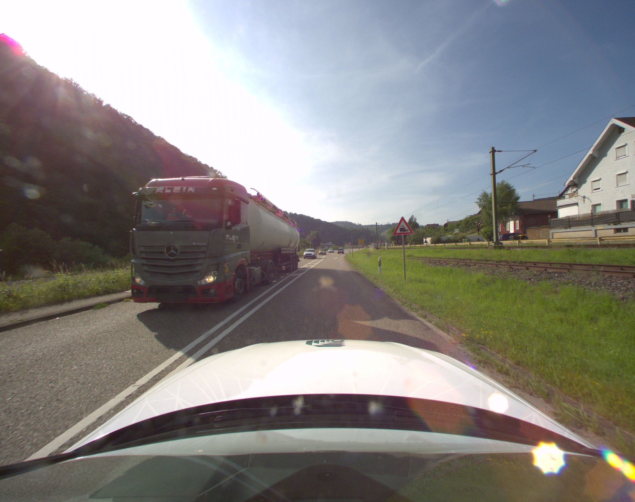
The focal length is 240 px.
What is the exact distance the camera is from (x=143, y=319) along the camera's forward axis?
518cm

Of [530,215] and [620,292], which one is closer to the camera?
[620,292]

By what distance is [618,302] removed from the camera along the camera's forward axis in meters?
4.49

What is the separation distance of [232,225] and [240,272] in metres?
1.42

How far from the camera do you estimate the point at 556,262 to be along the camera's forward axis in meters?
8.88

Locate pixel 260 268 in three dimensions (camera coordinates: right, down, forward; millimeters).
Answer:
(-2475, 741, 9535)

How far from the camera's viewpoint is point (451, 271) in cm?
1029

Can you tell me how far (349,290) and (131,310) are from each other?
21.3 feet

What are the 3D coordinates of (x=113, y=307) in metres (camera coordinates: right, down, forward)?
(-5.56, 1.52, 6.35)

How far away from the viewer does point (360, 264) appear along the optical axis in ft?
65.0

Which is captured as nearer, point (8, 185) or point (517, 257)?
point (517, 257)

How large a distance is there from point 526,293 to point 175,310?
29.4 feet

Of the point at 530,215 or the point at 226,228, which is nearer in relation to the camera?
the point at 226,228

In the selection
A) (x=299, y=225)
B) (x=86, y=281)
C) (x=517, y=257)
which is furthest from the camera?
(x=299, y=225)

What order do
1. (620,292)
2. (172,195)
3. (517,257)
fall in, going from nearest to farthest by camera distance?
(620,292), (172,195), (517,257)

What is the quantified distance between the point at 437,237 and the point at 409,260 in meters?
54.5

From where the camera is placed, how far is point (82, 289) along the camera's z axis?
7.66 m

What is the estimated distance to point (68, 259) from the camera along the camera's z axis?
1258 inches

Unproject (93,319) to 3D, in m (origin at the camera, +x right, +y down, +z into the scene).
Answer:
(-5.10, 1.53, 5.30)

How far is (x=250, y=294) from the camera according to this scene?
7.97 m

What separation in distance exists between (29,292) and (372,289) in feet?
33.3

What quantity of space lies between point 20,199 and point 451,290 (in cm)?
10519

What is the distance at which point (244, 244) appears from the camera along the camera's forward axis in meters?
7.57
